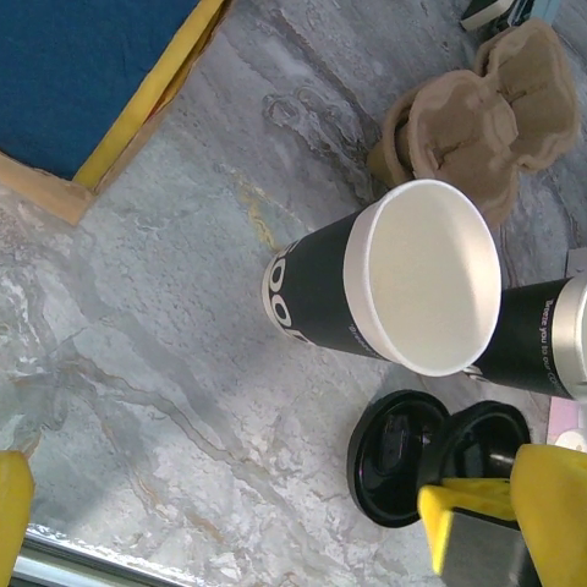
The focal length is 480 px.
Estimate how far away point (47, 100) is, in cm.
19.4
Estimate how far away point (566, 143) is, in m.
0.377
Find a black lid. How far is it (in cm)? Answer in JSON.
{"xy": [395, 428], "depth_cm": 31.9}
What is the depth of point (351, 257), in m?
0.202
